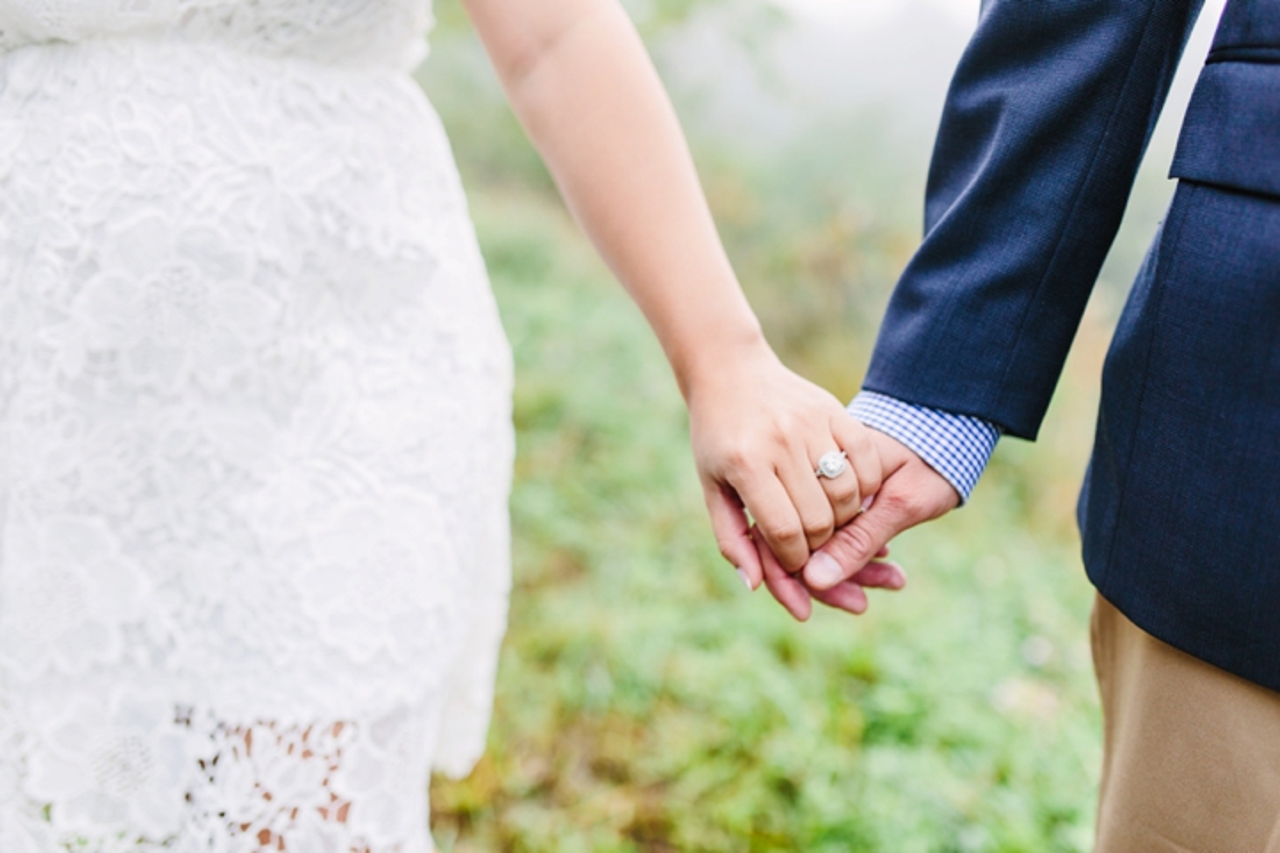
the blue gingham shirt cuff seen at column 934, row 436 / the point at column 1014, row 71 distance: 209 mm
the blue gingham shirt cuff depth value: 801 mm
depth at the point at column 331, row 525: 700 mm
